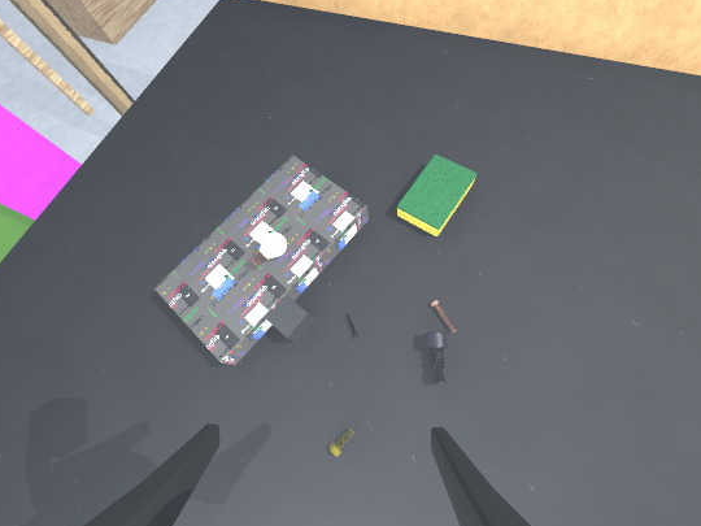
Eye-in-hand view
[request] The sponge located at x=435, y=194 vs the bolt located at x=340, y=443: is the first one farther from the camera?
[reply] yes
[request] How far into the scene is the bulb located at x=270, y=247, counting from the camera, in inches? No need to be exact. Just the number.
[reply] 14
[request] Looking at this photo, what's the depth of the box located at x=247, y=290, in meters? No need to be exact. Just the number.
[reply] 0.37
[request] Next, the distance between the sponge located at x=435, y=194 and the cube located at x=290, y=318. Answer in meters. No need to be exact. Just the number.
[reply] 0.23
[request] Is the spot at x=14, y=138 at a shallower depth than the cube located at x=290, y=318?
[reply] no
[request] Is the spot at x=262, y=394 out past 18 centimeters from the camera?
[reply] yes
